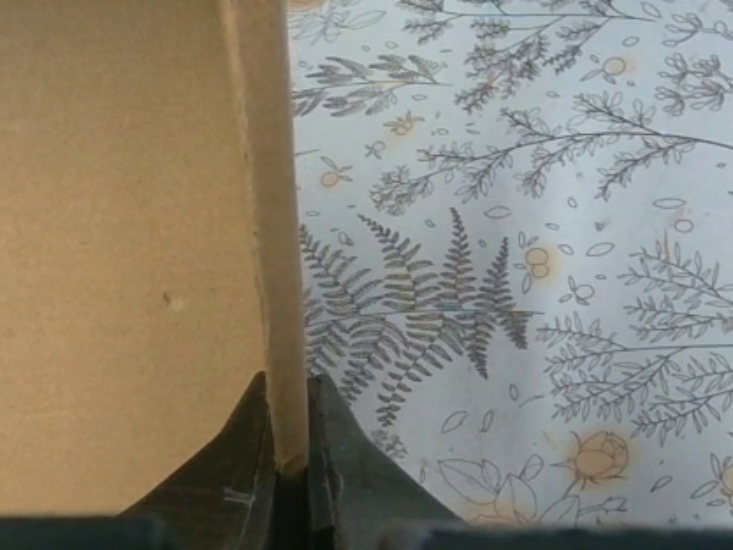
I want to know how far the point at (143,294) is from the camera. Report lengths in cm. Somewhere near 15.2 cm.
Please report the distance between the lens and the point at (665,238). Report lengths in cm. It's roughly 30.8 cm from the lens.
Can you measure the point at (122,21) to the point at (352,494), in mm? Roughly 97 mm.
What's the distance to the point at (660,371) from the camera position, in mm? 290 mm or so.
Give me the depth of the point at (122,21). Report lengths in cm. 13.6 cm or so.
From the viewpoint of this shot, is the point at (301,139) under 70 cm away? Yes
